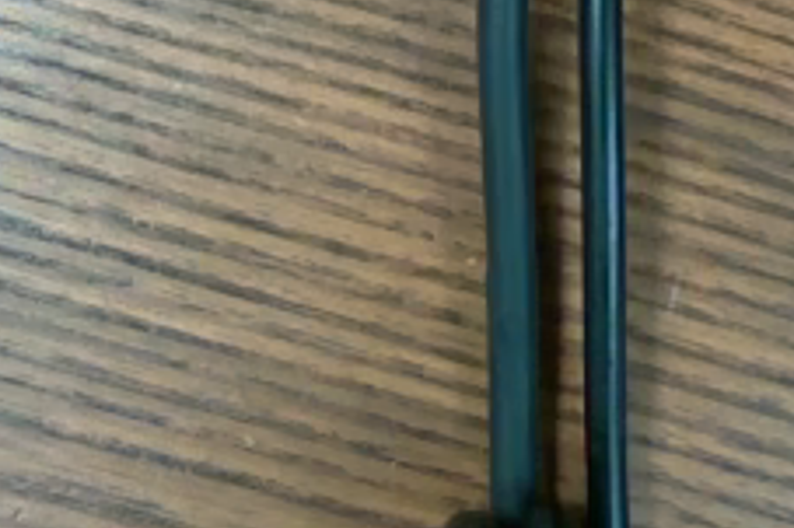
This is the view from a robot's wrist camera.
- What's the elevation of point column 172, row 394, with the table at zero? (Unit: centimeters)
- 0.0 cm
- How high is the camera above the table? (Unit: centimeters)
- 9.7 cm
